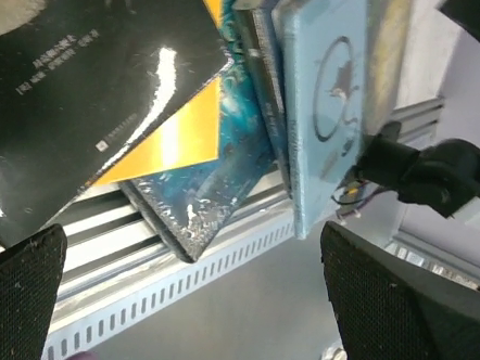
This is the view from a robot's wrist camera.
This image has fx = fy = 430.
1. am I lined up on the light blue book at (325,22) to within 0.05 m
(Y/N)
N
2. Forward distance along the gripper's pointing direction, fingertips to the light blue book at (325,22)? Use a full sentence.
The axial distance from the jaws to the light blue book at (325,22) is 0.204 m.
3. Straight-line distance, gripper fingertips to the yellow book at (185,141)? Use a full sentence.
The gap between the jaw tips and the yellow book at (185,141) is about 0.110 m.
